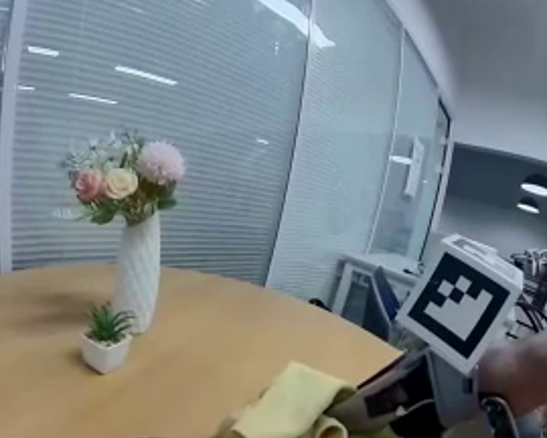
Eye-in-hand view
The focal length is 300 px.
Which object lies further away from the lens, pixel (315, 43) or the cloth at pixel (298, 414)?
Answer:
pixel (315, 43)
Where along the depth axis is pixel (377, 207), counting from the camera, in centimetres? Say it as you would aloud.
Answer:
two hundred twenty-seven centimetres
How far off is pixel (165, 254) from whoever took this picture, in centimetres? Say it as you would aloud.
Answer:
ninety-six centimetres
